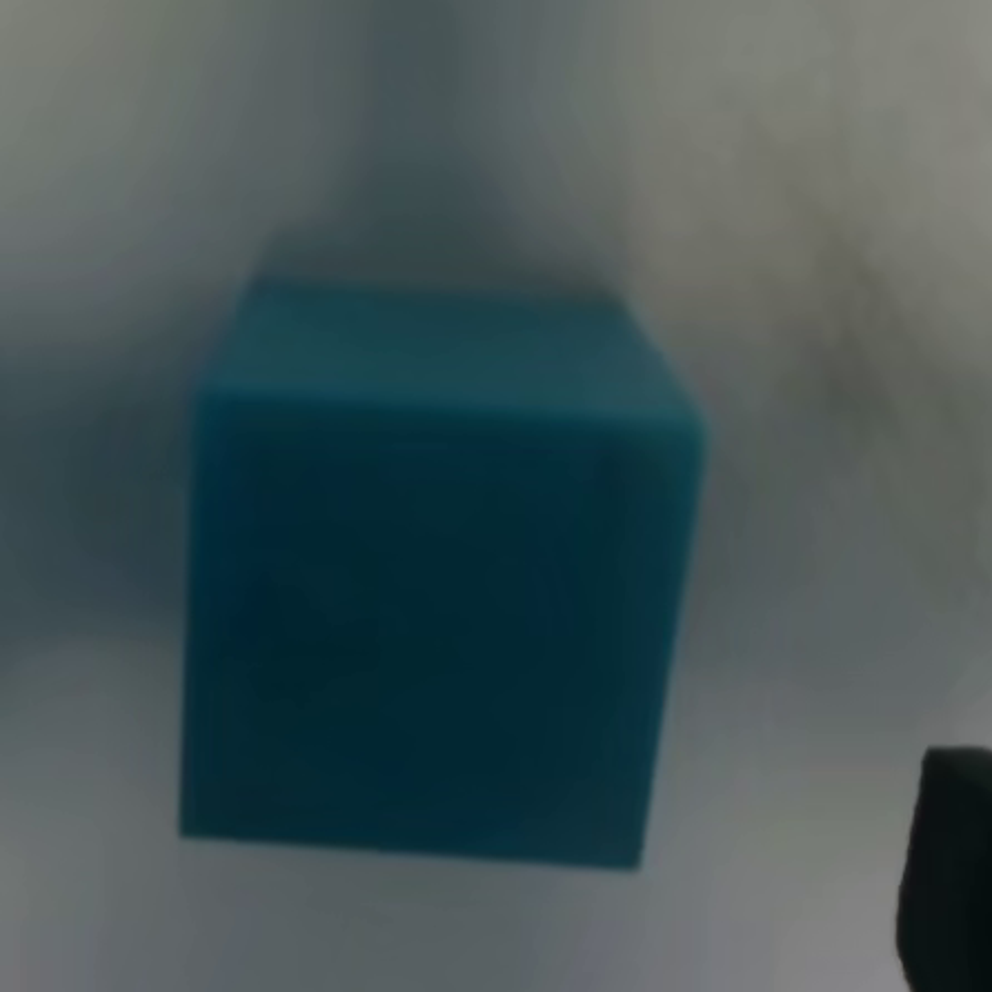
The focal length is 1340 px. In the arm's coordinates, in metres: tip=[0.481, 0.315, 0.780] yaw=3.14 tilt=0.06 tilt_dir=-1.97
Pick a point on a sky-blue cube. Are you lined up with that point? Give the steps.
Sky-blue cube: pixel (434, 568)
Spot straight below the gripper: (427, 795)
Offset right in the image ≈ 0.000 m
Offset up in the image ≈ 0.025 m
Image right, in the arm's axes = (cos(yaw), sin(yaw)) = (cos(3.14), sin(3.14)) = (-1.000, 0.002)
Image up, in the arm's axes = (-sin(yaw), cos(yaw)) = (-0.002, -1.000)
Move = offset right · image right + offset up · image up = 0.000 · (-1.000, 0.002) + 0.025 · (-0.002, -1.000) = (0.000, -0.025) m
Target = tip + move = (0.481, 0.315) + (0.000, -0.025) = (0.481, 0.290) m
Distance to move = √(0.000² + (-0.025)²) = 0.025 m
Lined up (within 0.02 m)? 0.025 ≥ 0.02, so no
